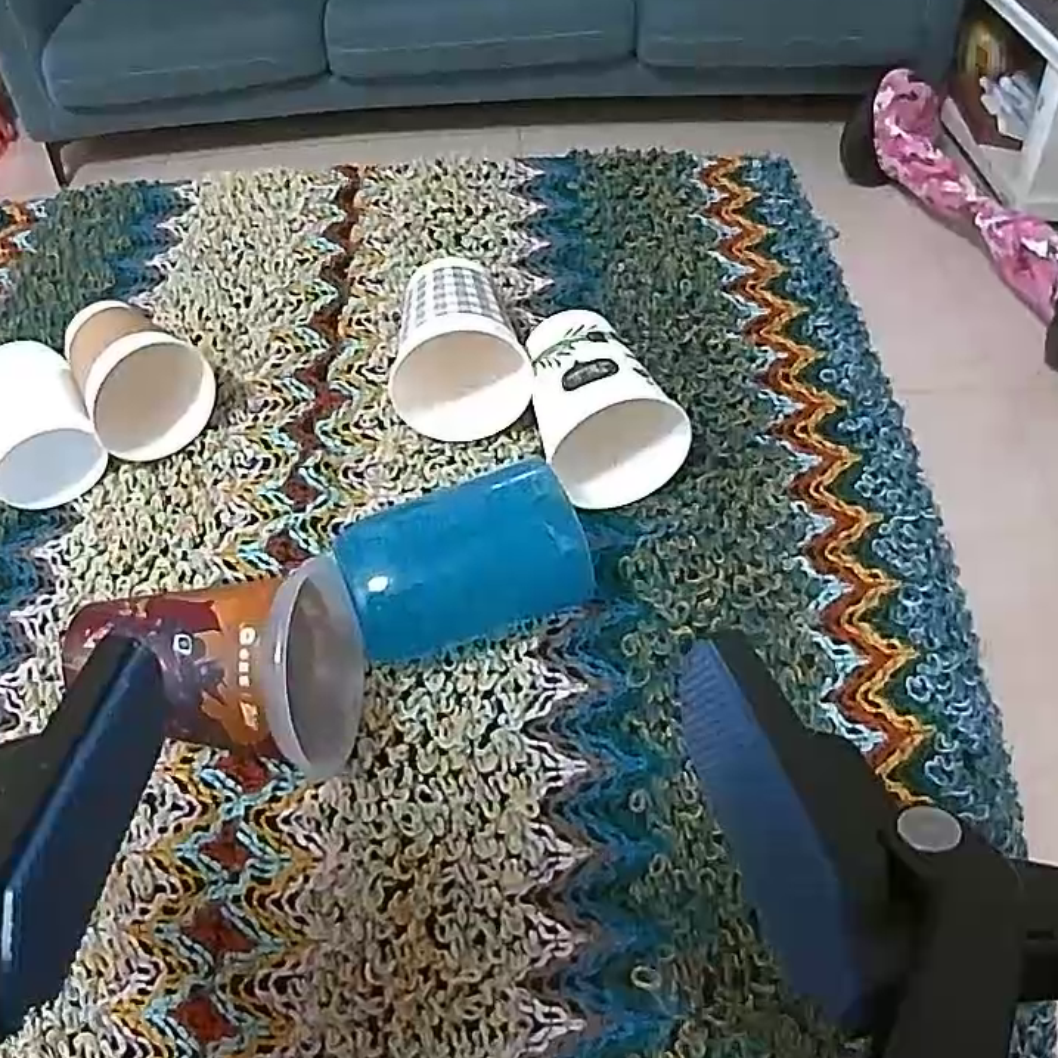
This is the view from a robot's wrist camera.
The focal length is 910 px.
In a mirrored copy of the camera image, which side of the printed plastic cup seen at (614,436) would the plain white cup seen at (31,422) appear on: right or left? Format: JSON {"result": "right"}
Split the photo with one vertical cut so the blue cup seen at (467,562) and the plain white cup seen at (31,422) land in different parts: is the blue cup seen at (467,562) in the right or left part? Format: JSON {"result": "right"}
